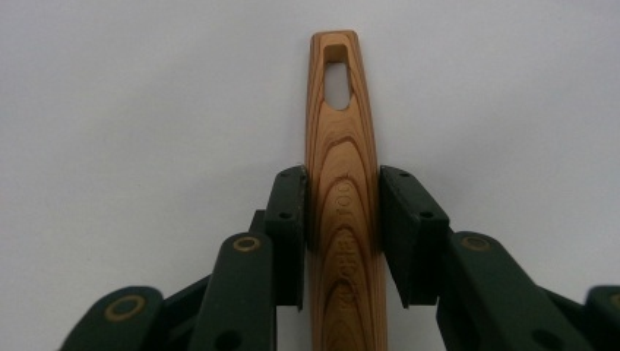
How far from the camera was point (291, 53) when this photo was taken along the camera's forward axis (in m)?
0.109

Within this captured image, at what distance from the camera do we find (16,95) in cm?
11.1

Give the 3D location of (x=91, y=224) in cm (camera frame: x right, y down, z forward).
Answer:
(-7.4, 1.7, 10.7)

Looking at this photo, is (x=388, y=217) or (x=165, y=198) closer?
(x=388, y=217)

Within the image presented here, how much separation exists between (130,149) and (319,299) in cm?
8.0

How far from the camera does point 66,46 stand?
0.112 meters

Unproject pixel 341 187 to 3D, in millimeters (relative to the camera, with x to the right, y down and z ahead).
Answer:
(9, 3, 85)

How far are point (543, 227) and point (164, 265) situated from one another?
0.126 m

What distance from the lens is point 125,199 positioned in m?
0.107

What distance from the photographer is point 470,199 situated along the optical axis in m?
0.104

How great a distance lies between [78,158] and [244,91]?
0.062 m

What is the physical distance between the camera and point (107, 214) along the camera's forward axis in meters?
0.107

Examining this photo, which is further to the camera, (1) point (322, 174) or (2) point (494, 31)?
(2) point (494, 31)

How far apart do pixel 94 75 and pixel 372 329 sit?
122 millimetres

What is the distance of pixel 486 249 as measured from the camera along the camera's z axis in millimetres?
63

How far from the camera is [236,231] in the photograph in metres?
0.105
